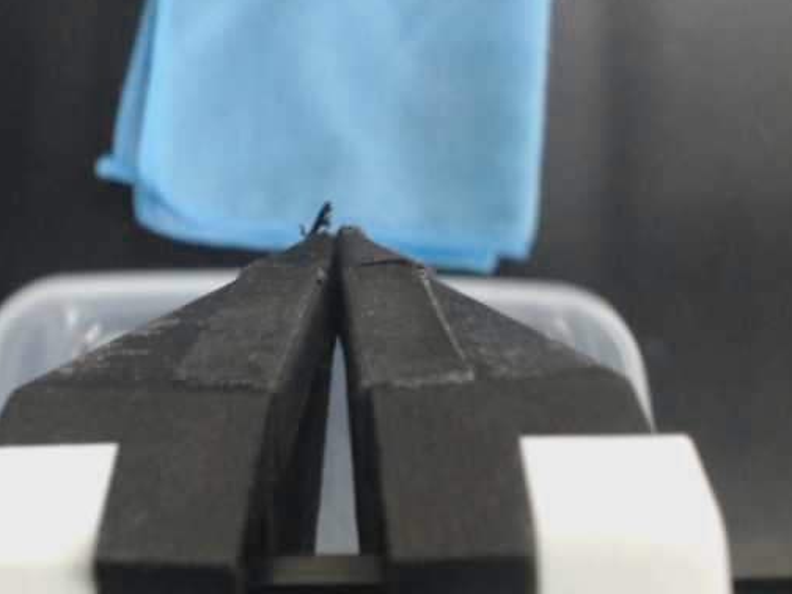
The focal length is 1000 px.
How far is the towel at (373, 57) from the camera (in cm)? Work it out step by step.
Real size ≈ 15.0 cm
Edges: (138, 33), (546, 76)
Apparent size = √((546 − 138)² + (76 − 33)²) = 410 px
Distance from the camera = focal length × real size ÷ apparent size = 1000 × 15.0 ÷ 410 = 36.6 cm
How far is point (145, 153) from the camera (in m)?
0.353
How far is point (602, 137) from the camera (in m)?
0.376
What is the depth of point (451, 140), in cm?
36.1
